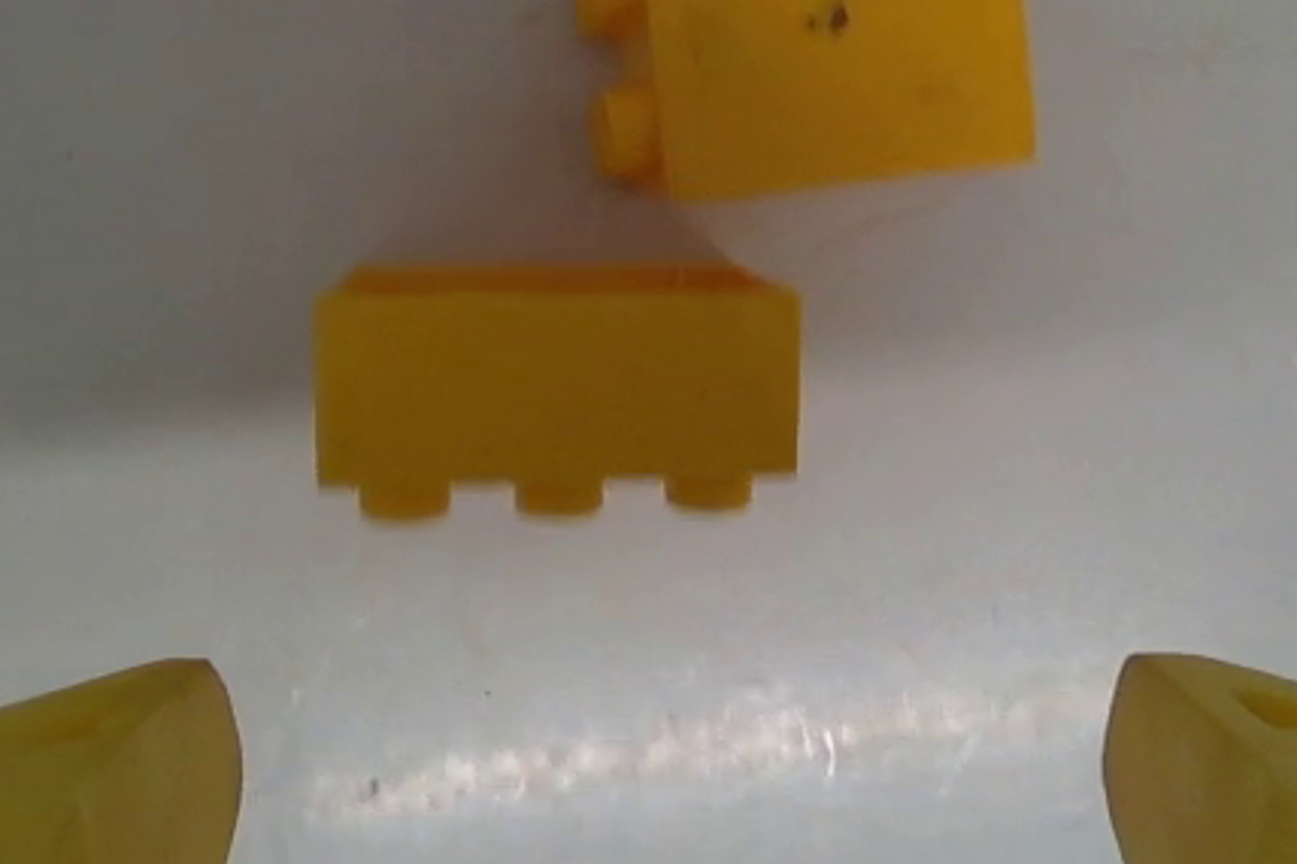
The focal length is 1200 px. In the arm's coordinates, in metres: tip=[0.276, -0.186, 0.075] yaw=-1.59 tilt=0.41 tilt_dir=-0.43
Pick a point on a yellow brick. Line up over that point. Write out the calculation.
Yellow brick: pixel (550, 383)
Going straight down, the gripper lands at: (590, 522)
Offset right in the picture ~ -0.006 m
Offset up in the picture ~ 0.023 m
Picture right, in the arm's axes = (cos(yaw), sin(yaw)) = (cos(-1.59), sin(-1.59)) = (-0.019, -1.000)
Picture up, in the arm's axes = (-sin(yaw), cos(yaw)) = (1.000, -0.019)
Move = offset right * picture right + offset up * picture up = -0.006 * (-0.019, -1.000) + 0.023 * (1.000, -0.019) = (0.023, 0.006) m
New position = tip + move = (0.276, -0.186) + (0.023, 0.006) = (0.299, -0.180) m
Distance to move = sqrt(0.023**2 + 0.006**2) = 0.024 m
Lined up already (within 0.02 m)? 0.024 >= 0.02, so no
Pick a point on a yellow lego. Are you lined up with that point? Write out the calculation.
Yellow lego: pixel (819, 22)
Going straight down, the gripper lands at: (590, 522)
Offset right in the picture ~ 0.021 m
Offset up in the picture ~ 0.057 m
Picture right, in the arm's axes = (cos(yaw), sin(yaw)) = (cos(-1.59), sin(-1.59)) = (-0.019, -1.000)
Picture up, in the arm's axes = (-sin(yaw), cos(yaw)) = (1.000, -0.019)
Move = offset right * picture right + offset up * picture up = 0.021 * (-0.019, -1.000) + 0.057 * (1.000, -0.019) = (0.057, -0.022) m
New position = tip + move = (0.276, -0.186) + (0.057, -0.022) = (0.333, -0.208) m
Distance to move = sqrt(0.057**2 + (-0.022)**2) = 0.061 m
Lined up (within 0.02 m)? 0.061 >= 0.02, so no
